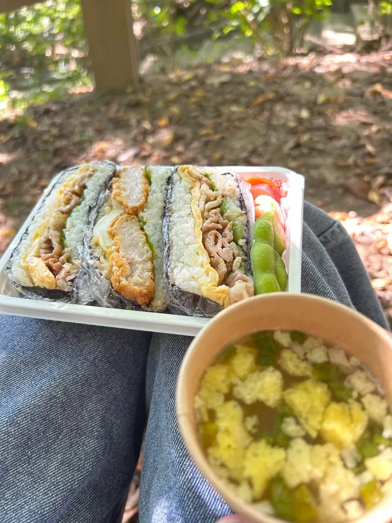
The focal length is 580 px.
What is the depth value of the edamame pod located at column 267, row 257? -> roughly 36.1 centimeters
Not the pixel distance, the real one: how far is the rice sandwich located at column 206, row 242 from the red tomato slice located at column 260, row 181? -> roughly 8.0 centimeters
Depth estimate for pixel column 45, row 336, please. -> roughly 38.0 centimeters
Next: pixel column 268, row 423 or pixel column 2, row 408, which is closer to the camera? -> pixel column 268, row 423
